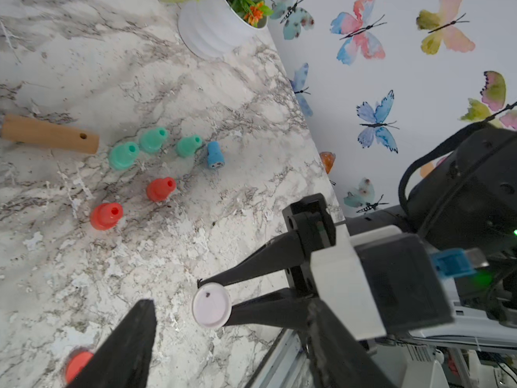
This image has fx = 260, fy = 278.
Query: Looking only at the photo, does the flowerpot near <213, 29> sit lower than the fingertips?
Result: no
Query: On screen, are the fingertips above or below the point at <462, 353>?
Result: above
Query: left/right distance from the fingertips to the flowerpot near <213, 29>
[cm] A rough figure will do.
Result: left 2 cm
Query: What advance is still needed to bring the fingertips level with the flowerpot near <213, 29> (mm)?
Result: 392 mm
